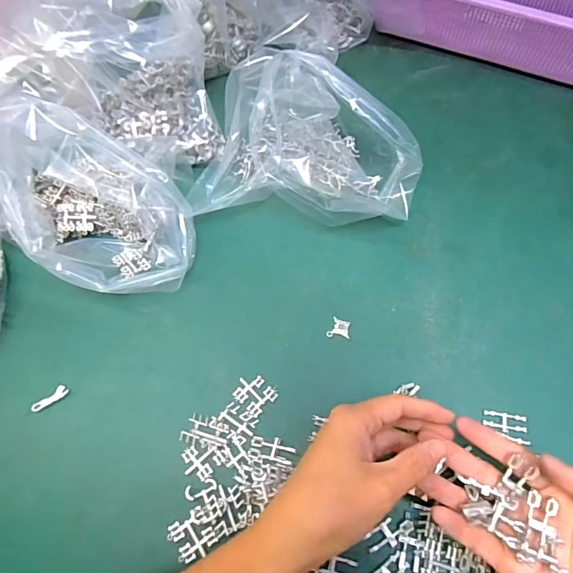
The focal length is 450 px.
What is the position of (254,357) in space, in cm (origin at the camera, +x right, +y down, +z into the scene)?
(-2.5, 5.6, 35.7)

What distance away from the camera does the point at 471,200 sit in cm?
42.6

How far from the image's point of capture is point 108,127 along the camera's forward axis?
0.45 m

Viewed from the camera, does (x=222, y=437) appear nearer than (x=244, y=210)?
Yes

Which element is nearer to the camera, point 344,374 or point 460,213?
point 344,374

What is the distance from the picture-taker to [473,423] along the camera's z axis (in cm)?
28.0

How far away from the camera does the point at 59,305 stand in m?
0.38

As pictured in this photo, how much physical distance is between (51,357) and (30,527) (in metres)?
0.12

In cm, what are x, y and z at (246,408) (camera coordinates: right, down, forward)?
(-3.0, 9.2, 33.7)

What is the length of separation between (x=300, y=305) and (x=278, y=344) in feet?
0.13

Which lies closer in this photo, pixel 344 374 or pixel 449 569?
pixel 449 569

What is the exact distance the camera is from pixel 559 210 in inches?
16.40

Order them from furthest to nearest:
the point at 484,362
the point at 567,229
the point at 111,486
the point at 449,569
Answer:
the point at 567,229 → the point at 484,362 → the point at 111,486 → the point at 449,569

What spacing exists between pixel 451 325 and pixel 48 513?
1.079ft

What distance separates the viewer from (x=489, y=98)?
47.9 centimetres

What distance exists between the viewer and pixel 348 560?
29.0 cm

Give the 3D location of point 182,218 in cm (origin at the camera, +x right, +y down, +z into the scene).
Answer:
(-8.6, -5.6, 36.7)

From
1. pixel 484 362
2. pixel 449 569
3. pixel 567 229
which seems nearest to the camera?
pixel 449 569

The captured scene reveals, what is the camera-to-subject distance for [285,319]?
14.68 inches

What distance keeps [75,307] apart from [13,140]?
138mm

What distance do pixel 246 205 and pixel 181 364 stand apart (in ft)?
0.53

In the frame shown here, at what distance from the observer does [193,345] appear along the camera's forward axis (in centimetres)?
36.3

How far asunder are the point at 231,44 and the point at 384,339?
14.17 inches
